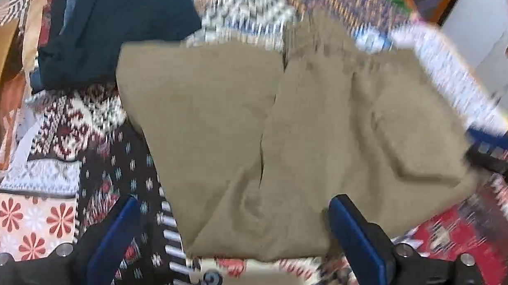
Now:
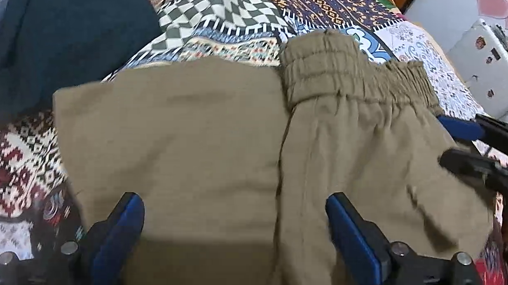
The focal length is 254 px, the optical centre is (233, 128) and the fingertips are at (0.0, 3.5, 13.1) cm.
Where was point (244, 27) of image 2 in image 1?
[265, 24]
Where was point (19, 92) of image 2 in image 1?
[86, 67]
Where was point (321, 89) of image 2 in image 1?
[305, 49]
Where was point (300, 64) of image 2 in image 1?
[293, 36]
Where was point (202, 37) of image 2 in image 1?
[231, 31]
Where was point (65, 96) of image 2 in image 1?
[130, 51]
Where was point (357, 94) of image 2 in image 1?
[335, 51]
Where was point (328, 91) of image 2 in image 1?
[310, 49]
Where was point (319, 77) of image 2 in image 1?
[304, 41]
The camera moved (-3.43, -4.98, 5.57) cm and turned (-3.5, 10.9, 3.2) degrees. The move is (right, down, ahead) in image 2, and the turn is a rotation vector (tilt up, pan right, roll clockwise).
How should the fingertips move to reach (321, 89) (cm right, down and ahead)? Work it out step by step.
In image 1: (305, 49)
Lens distortion: small
Without the rotation = (305, 49) rotated by (3.5, -10.9, -3.2) degrees = (251, 32)
Parallax in x = 251 - 321 = -70 px
Pixels from centre = 251 - 233 = 18 px
Depth = (focal length × move right - pixels from centre × move ahead) / parallax = (254 × (-3.43) - 18 × 5.57) / (-70) = (-871.22 - 100.26) / (-70) = -971.48 / (-70) = 13.9 cm
Right of the camera ≈ 5.1 cm
Down from the camera ≈ -2.3 cm
Offset = (right, down, depth) - fingertips = (5.1, -2.3, 13.9) - (0.0, 3.5, 13.1) = (5.1, -5.8, 0.8) cm
Between the fingers? no
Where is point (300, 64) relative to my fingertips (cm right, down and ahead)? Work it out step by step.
In image 1: (293, 36)
Lens distortion: small
Without the rotation = (293, 36) rotated by (3.5, -10.9, -3.2) degrees = (239, 19)
Parallax in x = 239 - 300 = -61 px
Pixels from centre = 239 - 233 = 6 px
Depth = (focal length × move right - pixels from centre × move ahead) / parallax = (254 × (-3.43) - 6 × 5.57) / (-61) = (-871.22 - 33.42) / (-61) = -904.64 / (-61) = 14.8 cm
Right of the camera ≈ 4.1 cm
Down from the camera ≈ -4.0 cm
Offset = (right, down, depth) - fingertips = (4.1, -4.0, 14.8) - (0.0, 3.5, 13.1) = (4.1, -7.5, 1.7) cm
Between the fingers? no
